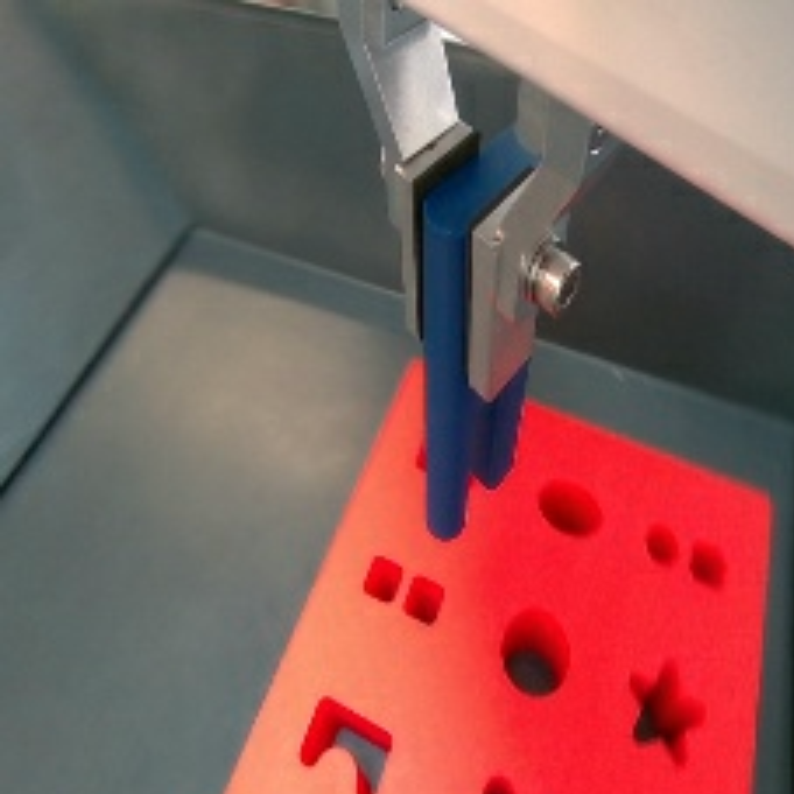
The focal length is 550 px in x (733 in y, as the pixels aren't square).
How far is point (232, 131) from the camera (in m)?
0.43
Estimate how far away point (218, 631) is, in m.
0.35
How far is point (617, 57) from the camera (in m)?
0.07
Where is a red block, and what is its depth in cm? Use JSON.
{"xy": [557, 694], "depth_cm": 27.4}
